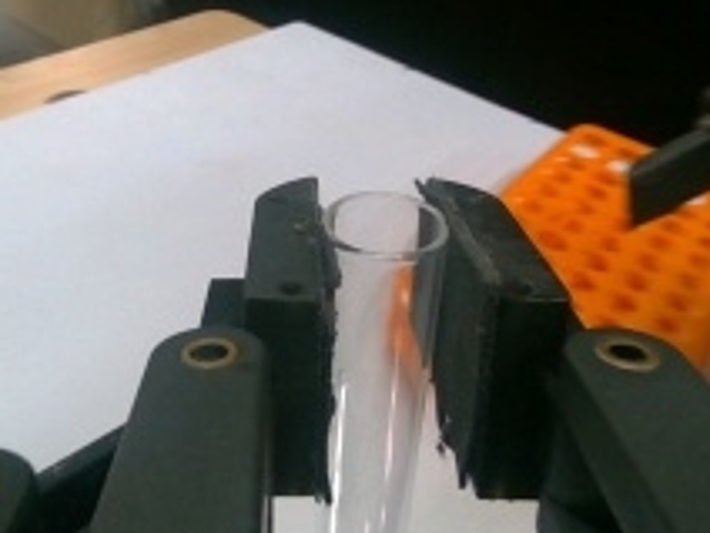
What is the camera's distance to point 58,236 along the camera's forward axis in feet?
1.246

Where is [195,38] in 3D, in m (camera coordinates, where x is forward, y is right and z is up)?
(0.660, -0.149, 0.214)

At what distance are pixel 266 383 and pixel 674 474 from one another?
35 mm

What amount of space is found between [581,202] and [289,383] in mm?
363

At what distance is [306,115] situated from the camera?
1.773 feet

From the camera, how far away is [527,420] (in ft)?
0.274

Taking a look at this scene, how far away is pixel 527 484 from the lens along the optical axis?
87 millimetres

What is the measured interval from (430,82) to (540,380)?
57.4cm

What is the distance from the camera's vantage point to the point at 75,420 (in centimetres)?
29.2

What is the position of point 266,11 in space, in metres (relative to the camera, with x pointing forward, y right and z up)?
(1.489, -0.187, 0.536)

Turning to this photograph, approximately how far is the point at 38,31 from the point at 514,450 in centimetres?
221.6

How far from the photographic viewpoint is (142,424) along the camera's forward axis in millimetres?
62

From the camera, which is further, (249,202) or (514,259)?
(249,202)

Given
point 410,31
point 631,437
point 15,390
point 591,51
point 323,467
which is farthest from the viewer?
point 410,31

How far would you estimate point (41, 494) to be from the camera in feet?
0.217

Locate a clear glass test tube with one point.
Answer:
[370,397]

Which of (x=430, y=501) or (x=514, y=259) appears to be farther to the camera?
(x=430, y=501)

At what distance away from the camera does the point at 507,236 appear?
93mm
